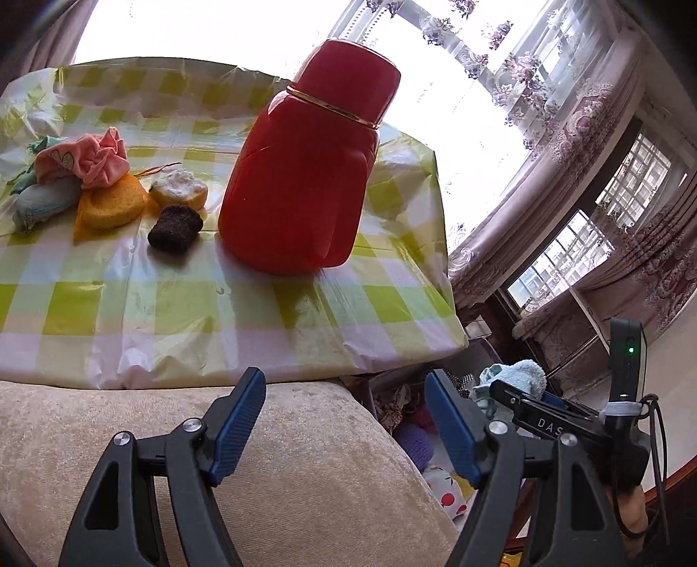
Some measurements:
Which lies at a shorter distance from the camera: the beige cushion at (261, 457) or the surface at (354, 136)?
beige cushion at (261, 457)
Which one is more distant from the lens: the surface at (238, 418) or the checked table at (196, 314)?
checked table at (196, 314)
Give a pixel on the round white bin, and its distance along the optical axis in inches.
Not in the image
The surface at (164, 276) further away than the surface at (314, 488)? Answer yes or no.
Yes
